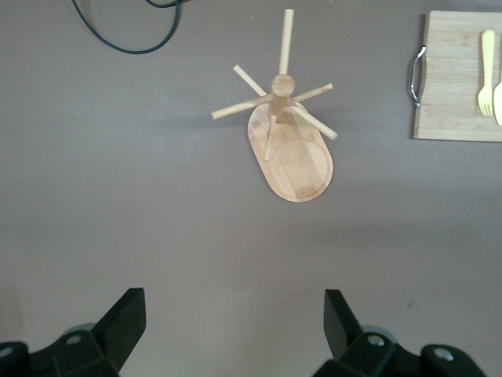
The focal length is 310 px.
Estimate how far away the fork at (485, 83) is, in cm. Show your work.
True size ~ 15.6 cm
Edges: (485, 115), (486, 30)
Size in pixels = sqrt((486 - 485)**2 + (115 - 30)**2) = 85 px
Distance = focal length * true size / size in pixels = 310 * 15.6 / 85 = 56.9 cm
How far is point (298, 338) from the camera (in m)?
0.672
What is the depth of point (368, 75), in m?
0.601
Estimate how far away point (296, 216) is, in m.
0.639
